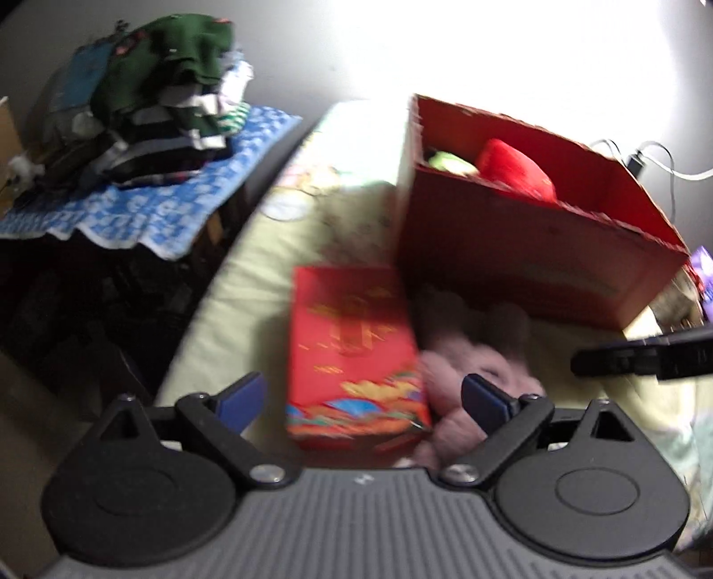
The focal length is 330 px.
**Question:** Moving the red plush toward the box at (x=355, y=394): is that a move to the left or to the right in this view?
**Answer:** Left.

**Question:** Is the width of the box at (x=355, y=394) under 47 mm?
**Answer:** No.

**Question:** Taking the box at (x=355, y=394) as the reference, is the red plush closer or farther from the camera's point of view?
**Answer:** Farther.

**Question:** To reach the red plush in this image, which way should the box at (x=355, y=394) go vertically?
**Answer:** Up.

